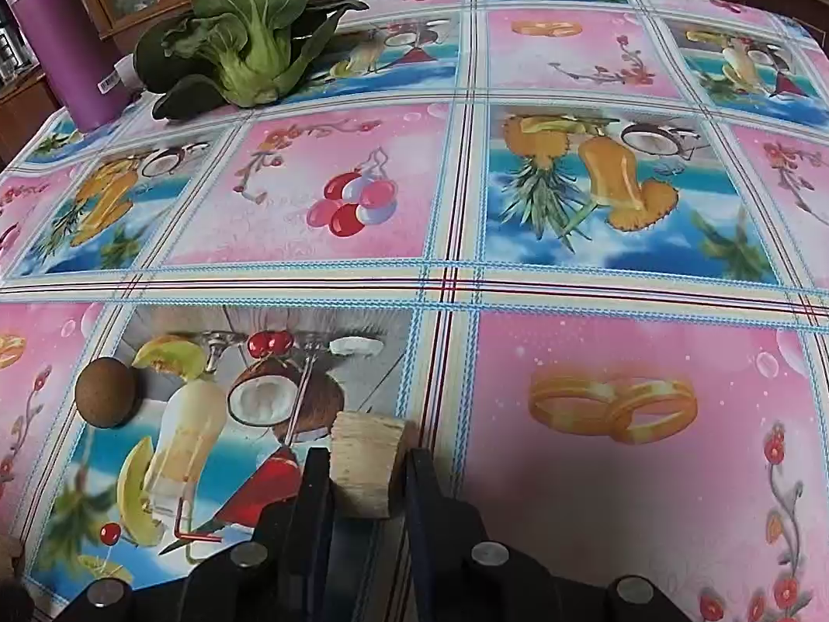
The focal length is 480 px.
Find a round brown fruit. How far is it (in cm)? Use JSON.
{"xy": [107, 393], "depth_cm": 14.9}
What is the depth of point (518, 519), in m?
0.116
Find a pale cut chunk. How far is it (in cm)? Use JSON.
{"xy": [367, 464], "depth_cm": 11.4}
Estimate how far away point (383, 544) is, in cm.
12.0
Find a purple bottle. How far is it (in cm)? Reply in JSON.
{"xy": [57, 32], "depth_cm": 29.3}
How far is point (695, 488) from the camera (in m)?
0.106
